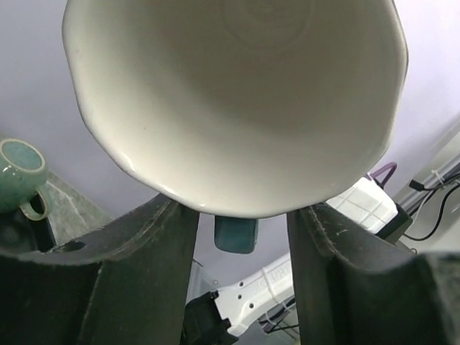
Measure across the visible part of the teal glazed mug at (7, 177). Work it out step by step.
Real span ≈ 11.4 cm
Opposite edges: (1, 212), (15, 139)
Apparent span = √((15 − 1)² + (212 − 139)²) = 74 px
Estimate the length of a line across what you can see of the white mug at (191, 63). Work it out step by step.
Real span ≈ 7.9 cm
Opposite edges: (69, 63), (406, 63)
Apparent span = 406 − 69 = 337 px
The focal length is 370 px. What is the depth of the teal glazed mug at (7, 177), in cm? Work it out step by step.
Distance from the camera = focal length × real span / apparent span = 370 × 11.4 / 74 = 57.0 cm
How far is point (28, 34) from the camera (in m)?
0.70
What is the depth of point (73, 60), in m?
0.09
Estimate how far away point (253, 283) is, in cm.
55.4
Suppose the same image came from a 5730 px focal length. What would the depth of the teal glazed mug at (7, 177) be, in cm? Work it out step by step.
Distance from the camera = focal length × real span / apparent span = 5730 × 11.4 / 74 = 882.7 cm
